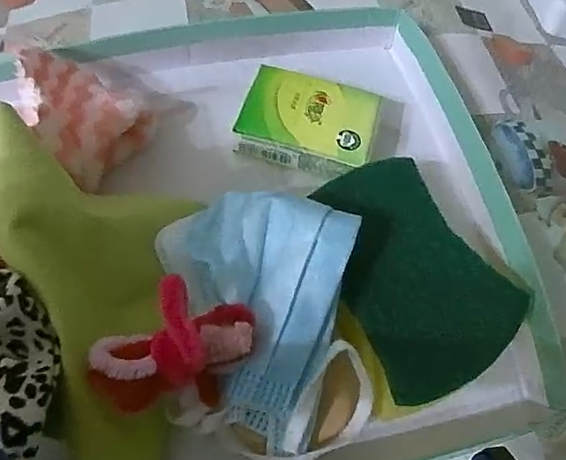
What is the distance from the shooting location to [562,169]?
0.917 ft

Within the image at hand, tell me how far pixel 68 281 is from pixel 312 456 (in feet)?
0.342

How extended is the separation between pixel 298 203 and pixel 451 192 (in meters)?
0.098

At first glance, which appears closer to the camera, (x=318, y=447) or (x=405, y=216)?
(x=318, y=447)

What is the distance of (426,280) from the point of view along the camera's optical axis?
0.672ft

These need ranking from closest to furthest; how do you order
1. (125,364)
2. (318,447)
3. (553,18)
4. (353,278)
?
(125,364) → (318,447) → (353,278) → (553,18)

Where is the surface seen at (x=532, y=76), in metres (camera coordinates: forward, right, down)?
(0.315, 0.161, -0.102)

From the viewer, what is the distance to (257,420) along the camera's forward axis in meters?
0.176

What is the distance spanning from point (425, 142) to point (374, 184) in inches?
2.52

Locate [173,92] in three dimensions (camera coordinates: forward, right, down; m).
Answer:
(0.281, -0.057, -0.075)

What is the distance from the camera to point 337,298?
18.3 centimetres

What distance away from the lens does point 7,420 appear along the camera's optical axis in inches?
5.53

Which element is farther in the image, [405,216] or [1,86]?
[1,86]

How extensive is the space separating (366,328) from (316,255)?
35 mm

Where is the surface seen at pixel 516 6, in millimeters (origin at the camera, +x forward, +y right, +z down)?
(353, 174, -168)

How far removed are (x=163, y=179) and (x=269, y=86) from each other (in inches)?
2.67

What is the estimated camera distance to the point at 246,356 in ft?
0.568

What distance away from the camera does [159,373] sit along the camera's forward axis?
161 mm

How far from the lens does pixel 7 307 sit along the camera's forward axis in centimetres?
15.9

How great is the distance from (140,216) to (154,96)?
0.096m

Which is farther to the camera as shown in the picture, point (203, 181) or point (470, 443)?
point (203, 181)

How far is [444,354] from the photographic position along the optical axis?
0.191 m

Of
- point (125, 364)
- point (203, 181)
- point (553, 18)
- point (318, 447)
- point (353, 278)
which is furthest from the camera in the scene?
point (553, 18)
